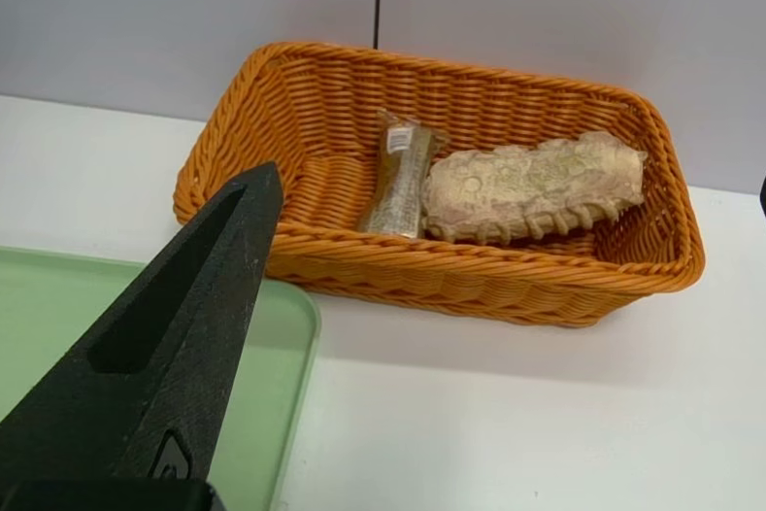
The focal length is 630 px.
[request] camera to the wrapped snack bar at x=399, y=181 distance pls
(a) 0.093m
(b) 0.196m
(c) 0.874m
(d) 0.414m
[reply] (d)
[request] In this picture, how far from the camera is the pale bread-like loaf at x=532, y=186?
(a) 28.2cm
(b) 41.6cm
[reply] (b)
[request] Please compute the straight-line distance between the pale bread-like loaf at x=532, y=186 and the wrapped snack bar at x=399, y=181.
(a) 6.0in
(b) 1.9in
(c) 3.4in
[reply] (c)
